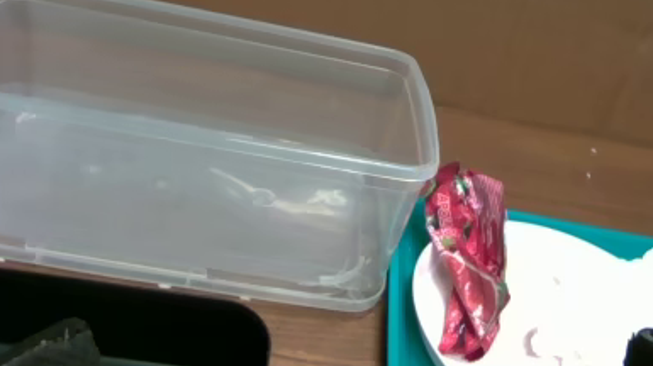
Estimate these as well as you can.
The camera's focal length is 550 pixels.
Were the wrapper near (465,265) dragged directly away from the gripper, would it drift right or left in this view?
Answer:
Right
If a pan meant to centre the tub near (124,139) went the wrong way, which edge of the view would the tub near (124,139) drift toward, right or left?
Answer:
Left
